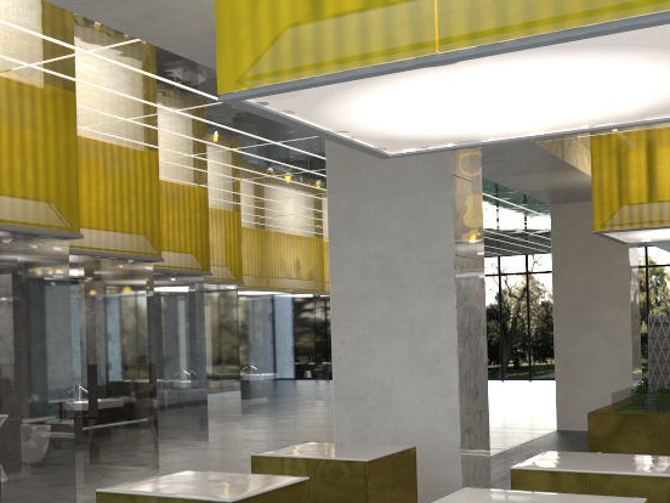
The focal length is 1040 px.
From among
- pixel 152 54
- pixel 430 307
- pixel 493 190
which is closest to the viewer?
pixel 152 54

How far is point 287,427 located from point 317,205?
6.06 m

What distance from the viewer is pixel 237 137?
1866cm

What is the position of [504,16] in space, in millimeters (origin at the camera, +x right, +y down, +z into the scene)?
(959, -1401, 6964)

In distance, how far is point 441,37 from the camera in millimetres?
7093

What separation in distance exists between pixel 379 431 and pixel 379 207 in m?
2.91

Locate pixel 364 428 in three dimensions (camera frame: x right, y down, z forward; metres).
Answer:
(0.37, 2.31, 14.13)

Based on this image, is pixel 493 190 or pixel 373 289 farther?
pixel 493 190

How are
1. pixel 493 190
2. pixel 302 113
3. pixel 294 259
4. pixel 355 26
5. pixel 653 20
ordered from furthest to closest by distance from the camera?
pixel 294 259 → pixel 493 190 → pixel 302 113 → pixel 355 26 → pixel 653 20

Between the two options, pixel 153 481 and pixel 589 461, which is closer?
pixel 153 481

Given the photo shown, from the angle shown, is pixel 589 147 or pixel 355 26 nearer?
pixel 355 26

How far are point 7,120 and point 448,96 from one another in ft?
21.9

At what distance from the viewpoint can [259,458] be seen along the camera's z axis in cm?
1128

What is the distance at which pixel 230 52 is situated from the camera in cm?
763

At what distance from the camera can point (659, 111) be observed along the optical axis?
954 centimetres

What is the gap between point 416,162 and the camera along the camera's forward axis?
14.1 metres

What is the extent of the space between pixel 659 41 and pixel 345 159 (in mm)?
7431

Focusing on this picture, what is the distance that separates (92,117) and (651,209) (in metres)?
10.3

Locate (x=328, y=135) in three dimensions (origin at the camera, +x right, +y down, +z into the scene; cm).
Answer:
(-8, -99, 933)

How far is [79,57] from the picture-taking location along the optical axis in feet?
41.4

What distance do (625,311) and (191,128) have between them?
13.1 m

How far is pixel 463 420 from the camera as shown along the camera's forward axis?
45.4 ft

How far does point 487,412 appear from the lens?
14.9m
